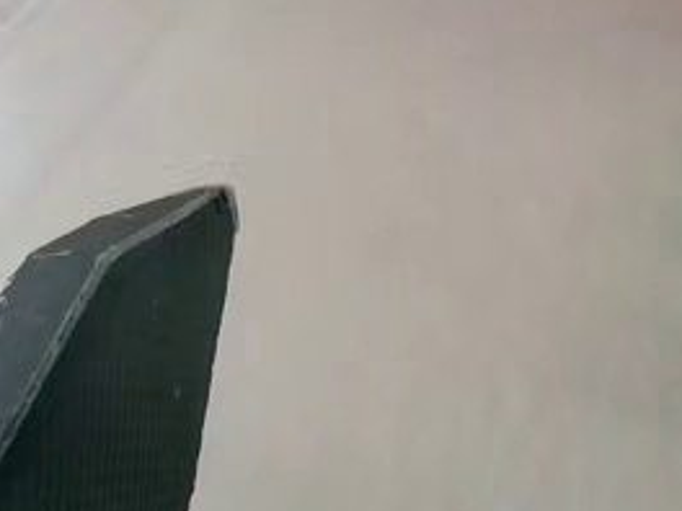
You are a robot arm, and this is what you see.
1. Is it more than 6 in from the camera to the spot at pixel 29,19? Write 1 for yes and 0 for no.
1
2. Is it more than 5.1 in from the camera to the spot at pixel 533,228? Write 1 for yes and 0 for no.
1
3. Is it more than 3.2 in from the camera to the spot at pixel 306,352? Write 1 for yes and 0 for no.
1
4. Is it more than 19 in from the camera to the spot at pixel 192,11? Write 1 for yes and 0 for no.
0
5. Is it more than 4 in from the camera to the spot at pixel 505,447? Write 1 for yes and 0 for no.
1
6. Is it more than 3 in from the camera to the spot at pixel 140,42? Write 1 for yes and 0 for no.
1
